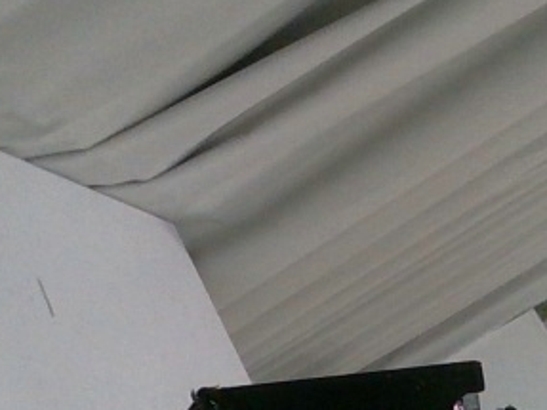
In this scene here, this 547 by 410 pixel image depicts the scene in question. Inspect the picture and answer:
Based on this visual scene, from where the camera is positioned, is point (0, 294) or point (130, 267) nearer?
point (0, 294)

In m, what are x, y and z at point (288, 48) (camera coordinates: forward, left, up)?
(0.735, -0.015, 0.149)

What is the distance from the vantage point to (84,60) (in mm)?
634

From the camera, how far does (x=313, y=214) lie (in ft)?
3.379

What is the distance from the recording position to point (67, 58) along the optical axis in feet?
2.047

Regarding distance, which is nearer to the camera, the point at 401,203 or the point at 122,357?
the point at 122,357

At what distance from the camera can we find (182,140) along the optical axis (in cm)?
79.6

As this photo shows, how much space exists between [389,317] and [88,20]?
43.03 inches

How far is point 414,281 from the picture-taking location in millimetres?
1415

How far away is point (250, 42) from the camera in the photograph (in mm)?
707

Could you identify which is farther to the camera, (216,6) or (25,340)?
(216,6)

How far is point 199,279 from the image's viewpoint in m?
0.977

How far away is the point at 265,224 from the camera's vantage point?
103.9cm

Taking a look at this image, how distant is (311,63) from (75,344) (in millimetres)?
344

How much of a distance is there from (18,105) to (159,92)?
0.129 m

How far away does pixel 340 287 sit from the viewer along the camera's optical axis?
127.5 centimetres

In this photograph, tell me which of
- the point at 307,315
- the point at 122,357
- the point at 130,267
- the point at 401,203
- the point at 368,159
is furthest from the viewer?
the point at 307,315

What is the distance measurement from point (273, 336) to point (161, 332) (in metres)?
0.548

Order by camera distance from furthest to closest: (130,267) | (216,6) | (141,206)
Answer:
(141,206), (130,267), (216,6)

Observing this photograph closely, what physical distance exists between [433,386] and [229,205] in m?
0.891

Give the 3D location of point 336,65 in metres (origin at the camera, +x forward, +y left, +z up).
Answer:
(0.814, -0.067, 0.147)

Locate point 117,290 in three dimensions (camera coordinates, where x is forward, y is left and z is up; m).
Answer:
(0.768, 0.158, -0.087)

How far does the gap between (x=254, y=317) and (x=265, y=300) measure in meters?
0.057
